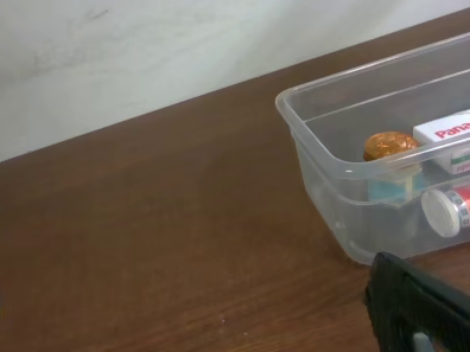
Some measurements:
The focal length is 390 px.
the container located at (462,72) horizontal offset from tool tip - 25 cm right.
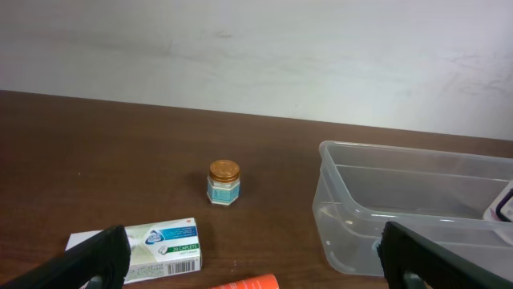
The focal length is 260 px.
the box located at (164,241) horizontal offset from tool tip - 9 cm left.
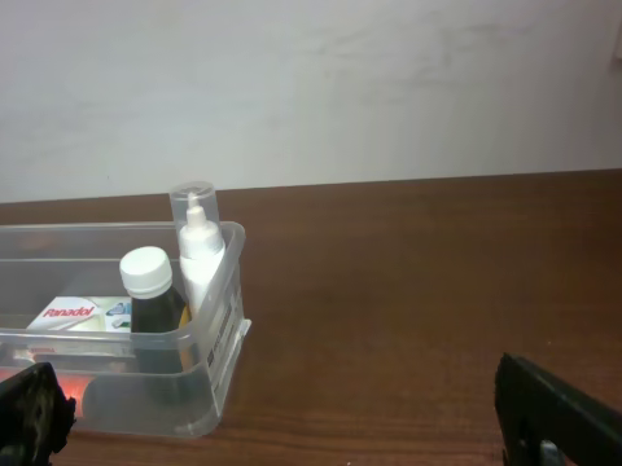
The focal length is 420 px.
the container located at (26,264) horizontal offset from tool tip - 23 cm left.
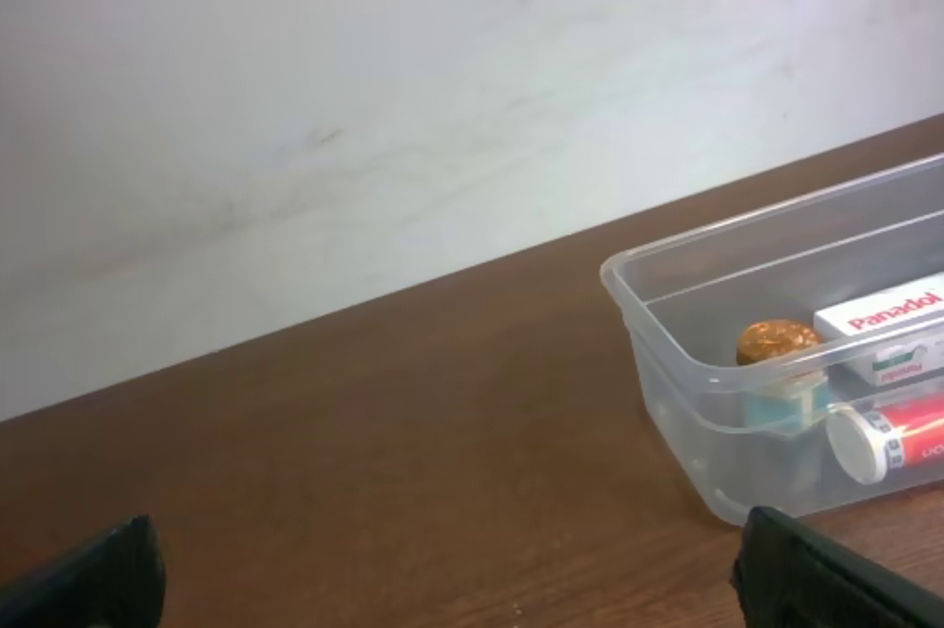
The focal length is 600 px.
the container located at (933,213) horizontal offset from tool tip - 28 cm right.
